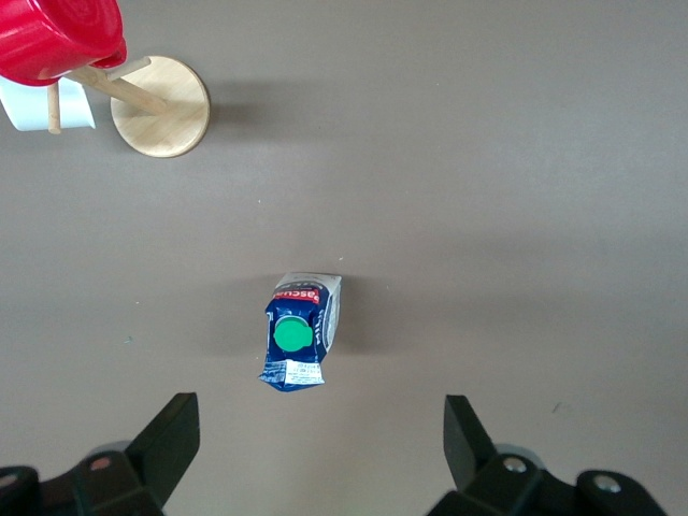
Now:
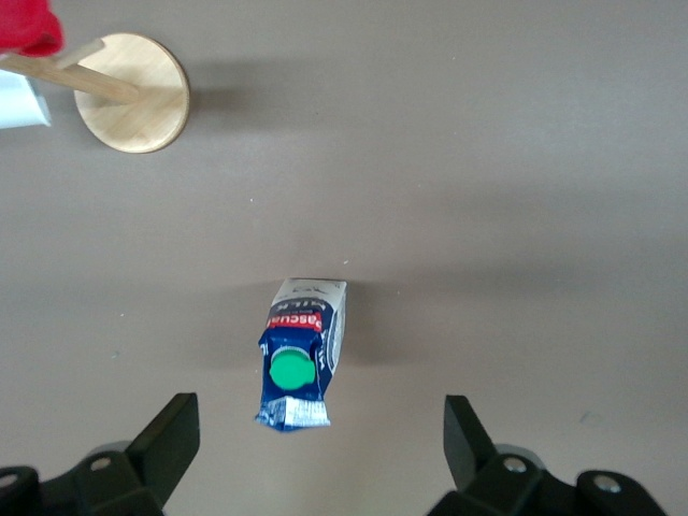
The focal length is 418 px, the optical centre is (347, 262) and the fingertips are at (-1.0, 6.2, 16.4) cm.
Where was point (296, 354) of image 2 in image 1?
[296, 321]
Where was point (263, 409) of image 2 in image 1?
[267, 368]
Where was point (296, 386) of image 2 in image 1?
[296, 349]
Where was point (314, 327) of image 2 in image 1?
[312, 300]
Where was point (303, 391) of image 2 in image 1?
[302, 354]
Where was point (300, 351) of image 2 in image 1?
[300, 319]
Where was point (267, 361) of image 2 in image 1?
[272, 326]
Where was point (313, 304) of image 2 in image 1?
[312, 284]
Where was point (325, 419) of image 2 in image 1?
[320, 378]
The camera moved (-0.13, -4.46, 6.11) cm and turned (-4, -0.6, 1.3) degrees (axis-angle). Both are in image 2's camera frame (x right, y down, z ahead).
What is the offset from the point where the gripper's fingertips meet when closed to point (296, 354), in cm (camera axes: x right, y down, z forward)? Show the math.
Match in image 1: (296, 321)
Lens distortion: small
With the camera's turn undone = (296, 321) rotated by (4, 0.6, -1.3) degrees = (302, 293)
Parallax in y = 293 − 354 = -61 px
Pixels from centre = 293 − 262 = 31 px
Depth = (focal length × move down − pixels from centre × move ahead) ÷ parallax = (418 × (-4.46) − 31 × 6.11) ÷ (-61) = (-1864.28 − 189.41) ÷ (-61) = -2053.69 ÷ (-61) = 33.7 cm
Right of the camera = (x − centre x) × depth ÷ focal length = (296 − 347) × 33.7 ÷ 418 = -4.1 cm
Down from the camera = (y − centre y) × depth ÷ focal length = (354 − 262) × 33.7 ÷ 418 = 7.4 cm
Offset = (right, down, depth) − fingertips = (-4.1, 7.4, 33.7) − (-1.0, 6.2, 16.4) = (-3.1, 1.2, 17.3) cm
Between the fingers? no
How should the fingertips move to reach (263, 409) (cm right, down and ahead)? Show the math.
Match in image 1: (267, 368)
Lens distortion: small
With the camera's turn undone = (267, 368) rotated by (4, 0.6, -1.3) degrees = (275, 339)
Parallax in y = 339 − 409 = -70 px
Pixels from centre = 339 − 262 = 77 px
Depth = (focal length × move down − pixels from centre × move ahead) ÷ parallax = (418 × (-4.46) − 77 × 6.11) ÷ (-70) = (-1864.28 − 470.47) ÷ (-70) = -2334.75 ÷ (-70) = 33.4 cm
Right of the camera = (x − centre x) × depth ÷ focal length = (263 − 347) × 33.4 ÷ 418 = -6.7 cm
Down from the camera = (y − centre y) × depth ÷ focal length = (409 − 262) × 33.4 ÷ 418 = 11.7 cm
Offset = (right, down, depth) − fingertips = (-6.7, 11.7, 33.4) − (-1.0, 6.2, 16.4) = (-5.7, 5.5, 17.0) cm
Between the fingers? no
